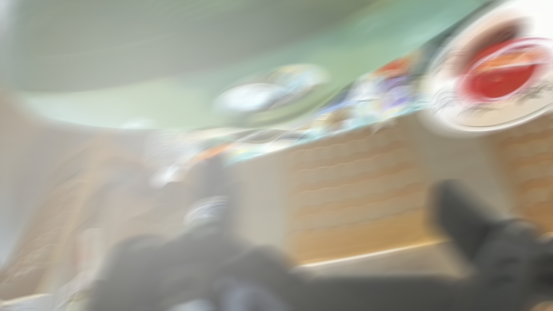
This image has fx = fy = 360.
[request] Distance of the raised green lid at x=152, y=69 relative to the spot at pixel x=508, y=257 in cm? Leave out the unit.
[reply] 13.6
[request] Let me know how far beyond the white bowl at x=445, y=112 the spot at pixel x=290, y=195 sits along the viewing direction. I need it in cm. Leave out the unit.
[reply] 28.1
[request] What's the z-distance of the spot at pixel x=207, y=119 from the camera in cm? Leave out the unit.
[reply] 16.1
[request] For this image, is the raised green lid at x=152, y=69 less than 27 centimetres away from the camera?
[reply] yes
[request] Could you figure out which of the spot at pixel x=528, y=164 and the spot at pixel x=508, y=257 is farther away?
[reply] spot at pixel x=528, y=164
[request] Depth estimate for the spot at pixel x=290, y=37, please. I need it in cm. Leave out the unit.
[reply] 13.2
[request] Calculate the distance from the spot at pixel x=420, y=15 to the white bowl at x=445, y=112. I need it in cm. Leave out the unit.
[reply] 68.4
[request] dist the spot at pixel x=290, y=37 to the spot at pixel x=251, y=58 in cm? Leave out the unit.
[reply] 1.7
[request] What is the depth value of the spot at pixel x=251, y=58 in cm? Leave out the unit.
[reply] 13.5
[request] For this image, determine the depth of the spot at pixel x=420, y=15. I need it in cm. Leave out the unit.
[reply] 13.4
